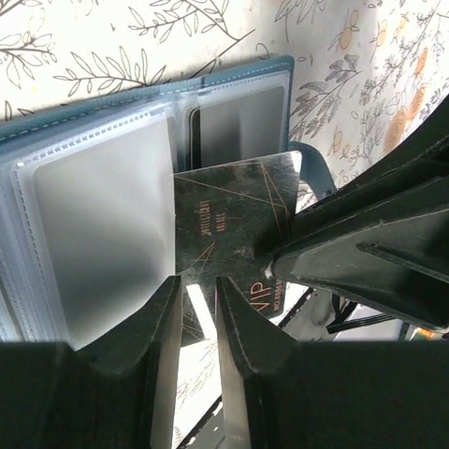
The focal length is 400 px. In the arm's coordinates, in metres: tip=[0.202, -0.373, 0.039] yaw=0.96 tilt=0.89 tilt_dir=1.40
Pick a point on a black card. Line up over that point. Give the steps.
Black card: pixel (235, 196)
Going straight down, the gripper lands at: (180, 268)
Gap right in the image: about 0.022 m
Gap up in the image: about 0.025 m
Image right, in the arm's axes = (cos(yaw), sin(yaw)) = (cos(0.96), sin(0.96)) = (0.574, 0.819)
Image up, in the arm's axes = (-sin(yaw), cos(yaw)) = (-0.819, 0.574)
Move = gap right * image right + gap up * image up = 0.022 * (0.574, 0.819) + 0.025 * (-0.819, 0.574) = (-0.008, 0.032) m
Target = tip + move = (0.202, -0.373) + (-0.008, 0.032) = (0.194, -0.341) m
Distance to move = sqrt((-0.008)^2 + 0.032^2) = 0.033 m
Already lined up (within 0.02 m)? 0.033 >= 0.02, so no
